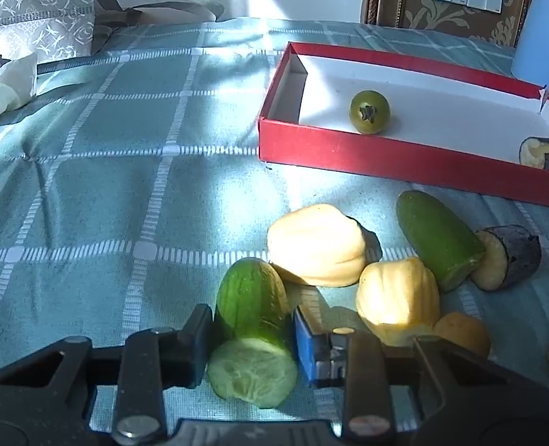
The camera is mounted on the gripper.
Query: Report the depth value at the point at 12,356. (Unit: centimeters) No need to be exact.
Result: It's roughly 16 centimeters from the lens.
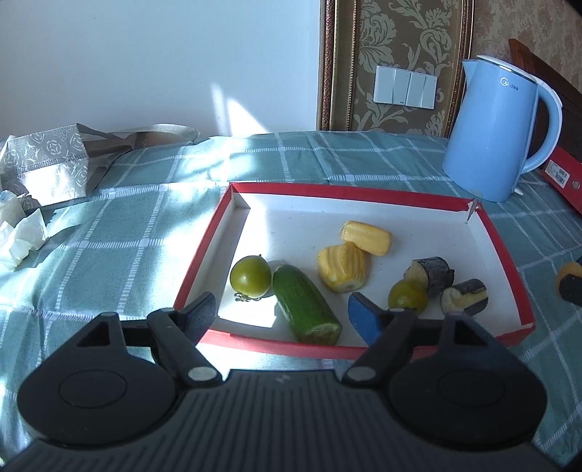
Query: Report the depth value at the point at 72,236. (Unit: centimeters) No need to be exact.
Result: It's roughly 29 centimeters from the lens.
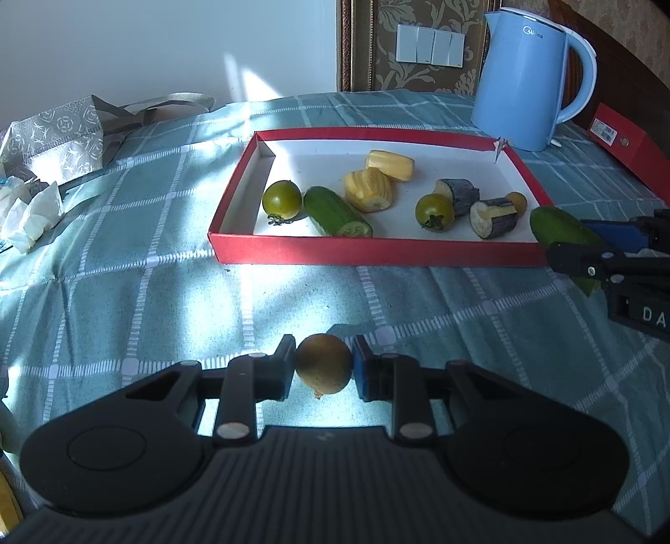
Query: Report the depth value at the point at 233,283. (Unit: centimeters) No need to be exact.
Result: It's roughly 24 centimeters from the lens.
